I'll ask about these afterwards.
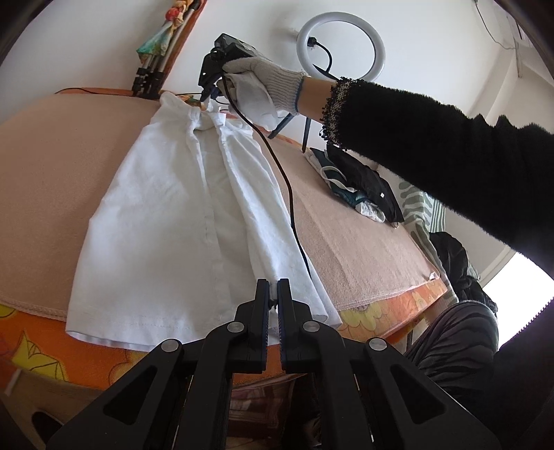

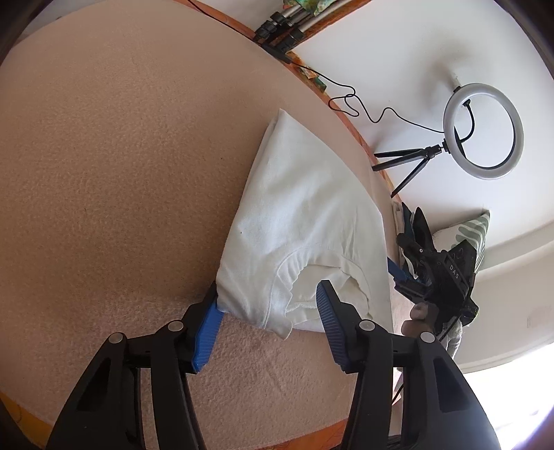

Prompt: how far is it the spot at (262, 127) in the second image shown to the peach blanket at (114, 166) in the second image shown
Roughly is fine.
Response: 0.15 metres.

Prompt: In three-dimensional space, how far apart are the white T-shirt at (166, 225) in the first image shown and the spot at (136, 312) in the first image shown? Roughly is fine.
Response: 0.09 metres.

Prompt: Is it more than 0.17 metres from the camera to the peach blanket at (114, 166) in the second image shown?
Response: No.

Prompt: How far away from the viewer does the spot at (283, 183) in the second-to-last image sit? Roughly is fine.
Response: 0.37 metres.

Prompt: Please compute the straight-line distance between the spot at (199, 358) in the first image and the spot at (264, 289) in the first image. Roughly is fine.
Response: 0.05 metres.

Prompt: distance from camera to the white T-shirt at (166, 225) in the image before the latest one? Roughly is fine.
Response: 0.17 metres.

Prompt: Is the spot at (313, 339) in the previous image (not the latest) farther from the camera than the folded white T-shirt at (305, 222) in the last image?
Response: No.

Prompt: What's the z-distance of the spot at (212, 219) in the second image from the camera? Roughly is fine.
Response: 0.13 metres.

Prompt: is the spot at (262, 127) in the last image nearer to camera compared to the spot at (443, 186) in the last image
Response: Yes.

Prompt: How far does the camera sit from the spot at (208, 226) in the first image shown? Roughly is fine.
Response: 0.19 metres.

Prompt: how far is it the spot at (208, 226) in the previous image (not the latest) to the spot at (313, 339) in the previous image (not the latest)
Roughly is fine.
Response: 0.15 metres.

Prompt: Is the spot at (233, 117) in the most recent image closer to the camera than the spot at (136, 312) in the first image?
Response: No.

